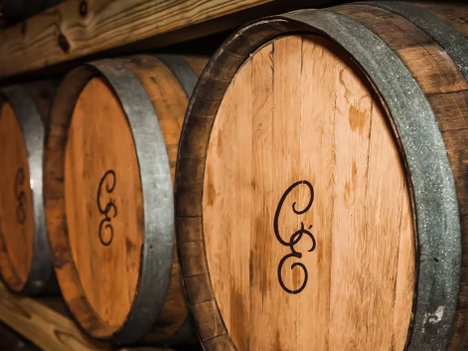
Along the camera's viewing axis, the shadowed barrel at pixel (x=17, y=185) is 287.1 centimetres out.
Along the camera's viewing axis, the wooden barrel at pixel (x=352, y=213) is 154.0 centimetres out.
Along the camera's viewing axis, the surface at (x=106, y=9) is 225.0 centimetres out.
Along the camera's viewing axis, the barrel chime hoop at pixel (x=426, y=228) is 136.4 centimetres out.
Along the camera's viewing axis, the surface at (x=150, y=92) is 208.1 centimetres out.
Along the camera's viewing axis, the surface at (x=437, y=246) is 136.8 centimetres out.
